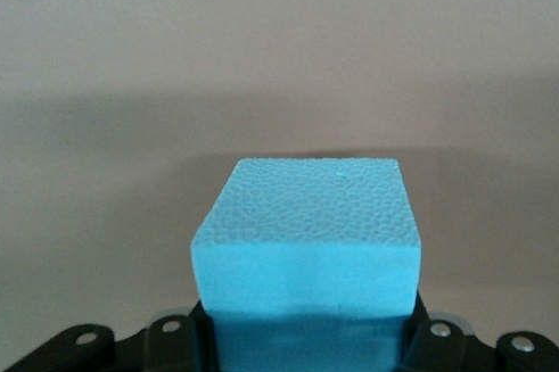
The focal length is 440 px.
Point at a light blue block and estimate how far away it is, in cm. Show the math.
Location: (307, 244)
Edges: (196, 280), (418, 280)
Size in pixels = 418 − 196 = 222 px
Physical size ≈ 5.8 cm
Depth = focal length × physical size ÷ size in pixels = 440 × 5.8 ÷ 222 = 11.5 cm
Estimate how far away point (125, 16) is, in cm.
19.5
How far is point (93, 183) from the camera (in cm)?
21.9
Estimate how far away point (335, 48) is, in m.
0.20
